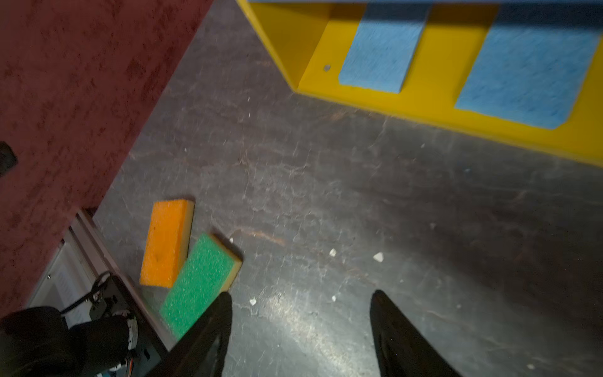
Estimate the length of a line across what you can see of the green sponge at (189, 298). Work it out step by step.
Real span ≈ 12.2 cm
Edges: (170, 328), (224, 247)
Span in the image = √((224 − 170)² + (328 − 247)²) = 97 px
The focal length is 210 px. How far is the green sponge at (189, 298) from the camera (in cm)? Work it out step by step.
Depth = focal length × real span ÷ span in the image = 210 × 12.2 ÷ 97 = 26.4 cm
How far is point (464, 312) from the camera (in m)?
0.184
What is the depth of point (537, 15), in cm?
19.1
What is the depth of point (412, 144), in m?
0.233
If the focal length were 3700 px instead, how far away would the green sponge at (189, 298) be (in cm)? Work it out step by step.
Depth = focal length × real span ÷ span in the image = 3700 × 12.2 ÷ 97 = 465.4 cm
